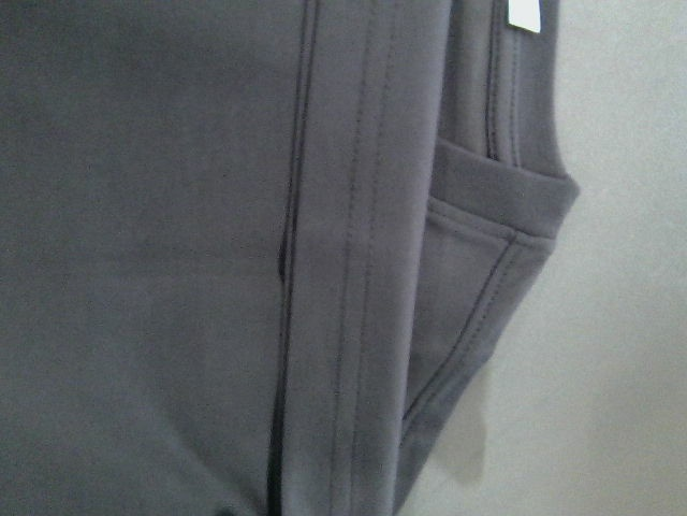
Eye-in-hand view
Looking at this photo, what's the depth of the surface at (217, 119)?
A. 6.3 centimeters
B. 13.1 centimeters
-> B
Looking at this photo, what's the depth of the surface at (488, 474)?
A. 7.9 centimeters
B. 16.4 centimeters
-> B
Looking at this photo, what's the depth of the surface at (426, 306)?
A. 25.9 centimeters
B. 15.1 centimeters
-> B
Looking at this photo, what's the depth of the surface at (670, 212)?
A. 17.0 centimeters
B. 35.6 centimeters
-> A
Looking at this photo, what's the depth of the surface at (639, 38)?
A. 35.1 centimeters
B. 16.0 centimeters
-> B
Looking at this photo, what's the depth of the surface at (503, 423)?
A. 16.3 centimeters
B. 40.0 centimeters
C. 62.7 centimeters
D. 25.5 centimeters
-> A
